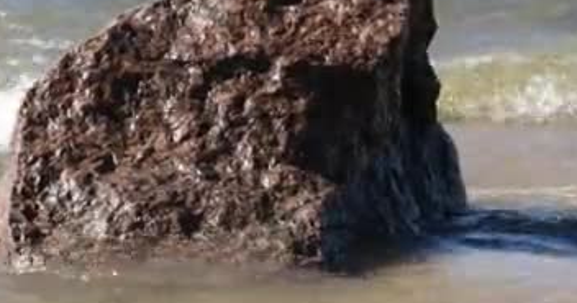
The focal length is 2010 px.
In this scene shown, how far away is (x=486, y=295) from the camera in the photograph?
4695 mm

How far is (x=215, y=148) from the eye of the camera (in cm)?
507

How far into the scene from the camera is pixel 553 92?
932cm

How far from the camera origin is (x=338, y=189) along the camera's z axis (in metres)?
5.04

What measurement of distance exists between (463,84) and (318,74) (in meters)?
4.22

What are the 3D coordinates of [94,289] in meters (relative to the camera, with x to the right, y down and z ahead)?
(-0.46, 0.32, 4.71)

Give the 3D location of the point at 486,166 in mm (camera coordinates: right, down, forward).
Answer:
(715, 53, 7301)

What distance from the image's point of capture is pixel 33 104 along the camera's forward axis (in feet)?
17.0

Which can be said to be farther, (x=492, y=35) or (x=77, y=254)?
(x=492, y=35)

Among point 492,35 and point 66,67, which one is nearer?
point 66,67

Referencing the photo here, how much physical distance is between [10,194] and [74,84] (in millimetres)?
356

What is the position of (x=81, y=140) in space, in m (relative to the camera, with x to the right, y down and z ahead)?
(-0.53, -0.03, 5.12)

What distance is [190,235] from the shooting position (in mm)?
4899

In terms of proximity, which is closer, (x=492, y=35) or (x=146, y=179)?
(x=146, y=179)

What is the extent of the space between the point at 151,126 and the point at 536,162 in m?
2.57

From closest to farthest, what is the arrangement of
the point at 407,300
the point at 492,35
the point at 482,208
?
the point at 407,300 < the point at 482,208 < the point at 492,35

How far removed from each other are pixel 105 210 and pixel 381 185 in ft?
2.52

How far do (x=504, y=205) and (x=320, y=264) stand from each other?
1.40 meters

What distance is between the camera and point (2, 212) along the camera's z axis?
16.7 feet

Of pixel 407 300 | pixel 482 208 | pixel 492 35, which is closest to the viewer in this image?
pixel 407 300

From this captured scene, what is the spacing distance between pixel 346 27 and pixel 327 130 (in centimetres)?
32

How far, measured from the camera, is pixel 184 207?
4.93 meters

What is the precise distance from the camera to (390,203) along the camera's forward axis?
208 inches
